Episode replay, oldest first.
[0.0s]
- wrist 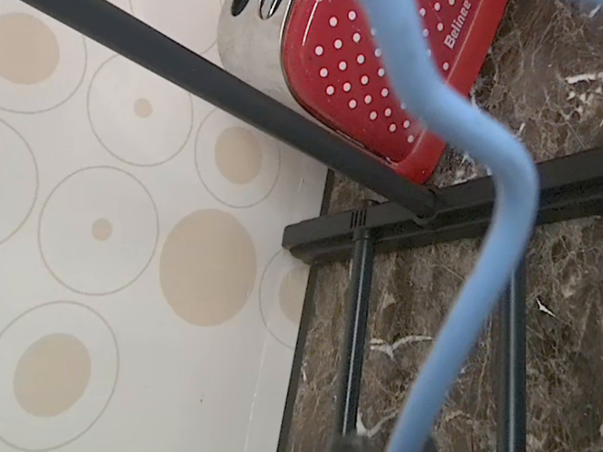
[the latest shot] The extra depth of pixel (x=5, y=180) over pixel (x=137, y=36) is 18.1 centimetres.
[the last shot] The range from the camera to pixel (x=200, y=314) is 63.0 centimetres.
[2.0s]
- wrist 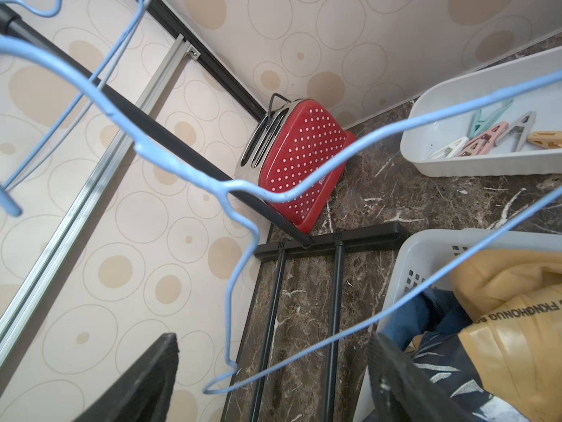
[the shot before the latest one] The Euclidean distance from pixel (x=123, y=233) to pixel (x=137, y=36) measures 26.8 centimetres.
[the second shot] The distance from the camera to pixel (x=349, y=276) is 46.4 centimetres.
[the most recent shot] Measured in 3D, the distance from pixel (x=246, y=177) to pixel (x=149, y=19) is 44.5 centimetres.
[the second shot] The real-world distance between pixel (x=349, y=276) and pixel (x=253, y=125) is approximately 53.6 centimetres.
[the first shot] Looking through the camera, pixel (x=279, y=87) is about 49.6 centimetres away.
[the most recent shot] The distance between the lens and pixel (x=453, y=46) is 50.9 centimetres.
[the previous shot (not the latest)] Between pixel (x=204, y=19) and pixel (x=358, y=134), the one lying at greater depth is pixel (x=204, y=19).
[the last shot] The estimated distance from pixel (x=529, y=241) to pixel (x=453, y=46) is 46.8 centimetres.
